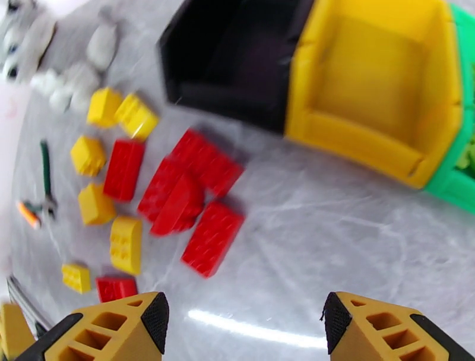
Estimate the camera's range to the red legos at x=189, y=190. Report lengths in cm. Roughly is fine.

I'd estimate 21 cm.

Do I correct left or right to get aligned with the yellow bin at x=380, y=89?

Right!

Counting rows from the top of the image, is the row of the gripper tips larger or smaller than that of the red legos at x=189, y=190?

The row number is larger for the gripper tips.

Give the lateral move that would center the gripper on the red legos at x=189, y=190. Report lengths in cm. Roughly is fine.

5 cm to the left or so.

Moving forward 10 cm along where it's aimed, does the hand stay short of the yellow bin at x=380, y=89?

Yes.

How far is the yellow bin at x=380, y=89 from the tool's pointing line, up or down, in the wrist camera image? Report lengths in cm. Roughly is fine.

7 cm up relative to the gripper axis.

